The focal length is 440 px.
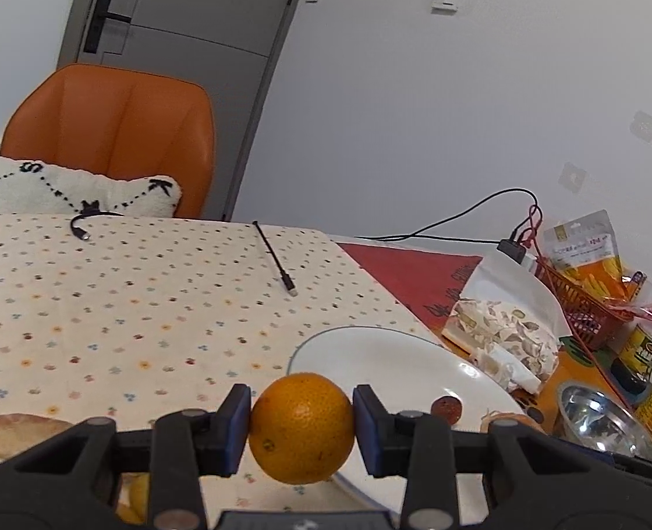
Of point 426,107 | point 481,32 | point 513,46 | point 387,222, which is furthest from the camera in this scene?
point 387,222

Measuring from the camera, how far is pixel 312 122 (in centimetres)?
152.5

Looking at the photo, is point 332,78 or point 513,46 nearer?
point 513,46

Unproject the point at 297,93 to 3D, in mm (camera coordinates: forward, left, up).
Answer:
(1606, 105, 674)

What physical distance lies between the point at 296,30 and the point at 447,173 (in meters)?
1.03

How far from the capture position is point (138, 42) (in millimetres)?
1376

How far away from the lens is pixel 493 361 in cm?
42.0

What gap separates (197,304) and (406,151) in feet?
3.10

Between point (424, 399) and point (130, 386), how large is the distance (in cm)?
23.5

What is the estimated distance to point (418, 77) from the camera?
44.96 inches

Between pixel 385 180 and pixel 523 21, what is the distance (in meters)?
0.61

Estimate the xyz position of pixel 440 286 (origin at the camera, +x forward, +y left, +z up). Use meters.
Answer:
(0.663, -0.180, -0.032)

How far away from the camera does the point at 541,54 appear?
84.3cm

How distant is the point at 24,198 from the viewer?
0.66 m

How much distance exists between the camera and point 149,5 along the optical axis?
132.0cm

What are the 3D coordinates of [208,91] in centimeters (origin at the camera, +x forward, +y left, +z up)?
(164.1, 47.6, 72.0)

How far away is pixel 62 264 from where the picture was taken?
1.194ft

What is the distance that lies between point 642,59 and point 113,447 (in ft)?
3.38

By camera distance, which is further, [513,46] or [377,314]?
[513,46]

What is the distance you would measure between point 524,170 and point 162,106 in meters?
0.81

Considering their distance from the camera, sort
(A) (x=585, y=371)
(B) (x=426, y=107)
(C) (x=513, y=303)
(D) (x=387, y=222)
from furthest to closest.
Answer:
(D) (x=387, y=222), (B) (x=426, y=107), (A) (x=585, y=371), (C) (x=513, y=303)

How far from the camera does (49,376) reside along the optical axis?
0.24 metres

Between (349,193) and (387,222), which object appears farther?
(349,193)
